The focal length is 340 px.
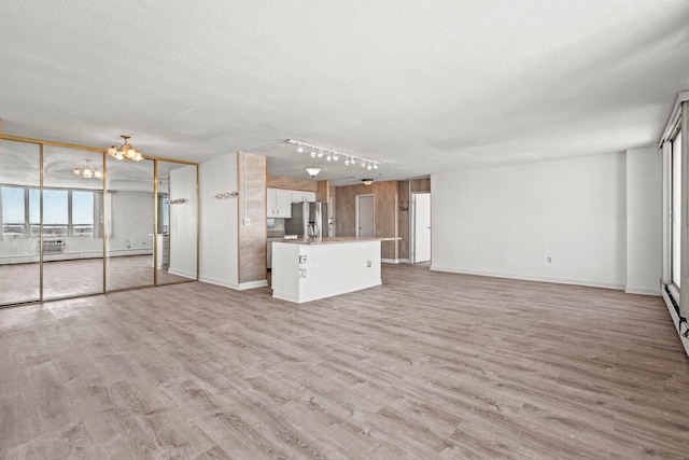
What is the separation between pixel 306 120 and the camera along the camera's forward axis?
173 inches

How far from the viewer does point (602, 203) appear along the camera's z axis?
677 centimetres

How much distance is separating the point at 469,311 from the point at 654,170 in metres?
4.44

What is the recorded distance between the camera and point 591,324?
4316mm

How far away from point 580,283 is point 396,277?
149 inches

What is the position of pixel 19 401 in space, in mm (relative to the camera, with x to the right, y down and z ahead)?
(-2309, 1218, 2439)

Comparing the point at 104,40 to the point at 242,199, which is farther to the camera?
the point at 242,199

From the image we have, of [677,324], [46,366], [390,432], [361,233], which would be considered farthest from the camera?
[361,233]

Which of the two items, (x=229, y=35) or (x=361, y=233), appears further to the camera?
(x=361, y=233)

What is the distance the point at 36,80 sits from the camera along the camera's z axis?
3152mm

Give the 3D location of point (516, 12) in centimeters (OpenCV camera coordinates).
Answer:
(109, -138, 218)

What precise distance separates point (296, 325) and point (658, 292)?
637 cm

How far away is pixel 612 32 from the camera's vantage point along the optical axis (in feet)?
7.90

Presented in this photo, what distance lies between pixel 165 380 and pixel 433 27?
3.33 meters

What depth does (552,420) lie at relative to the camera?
7.21 feet

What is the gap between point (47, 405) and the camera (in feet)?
7.80

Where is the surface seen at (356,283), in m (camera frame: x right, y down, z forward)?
(0.24, 1.04, 6.60)

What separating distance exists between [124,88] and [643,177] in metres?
8.06

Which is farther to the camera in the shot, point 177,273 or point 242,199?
point 177,273

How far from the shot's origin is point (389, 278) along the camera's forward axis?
801 cm

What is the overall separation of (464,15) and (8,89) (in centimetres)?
425

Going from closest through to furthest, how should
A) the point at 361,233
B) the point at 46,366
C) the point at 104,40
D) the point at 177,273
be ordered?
the point at 104,40
the point at 46,366
the point at 177,273
the point at 361,233

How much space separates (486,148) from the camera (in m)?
6.14
